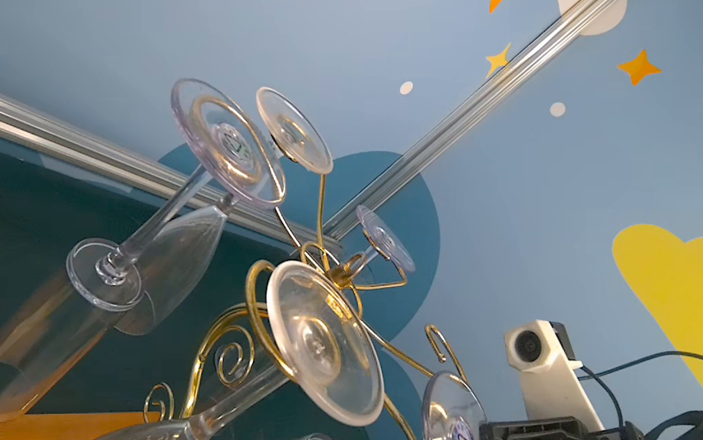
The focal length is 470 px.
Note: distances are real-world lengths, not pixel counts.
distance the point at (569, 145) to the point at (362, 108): 35.1 centimetres
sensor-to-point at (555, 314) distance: 74.8 centimetres
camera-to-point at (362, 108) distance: 76.6 centimetres
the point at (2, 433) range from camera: 36.4 centimetres
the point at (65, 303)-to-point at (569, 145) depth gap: 53.3 centimetres
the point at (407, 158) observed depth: 90.3 centimetres
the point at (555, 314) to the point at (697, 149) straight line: 30.8 centimetres
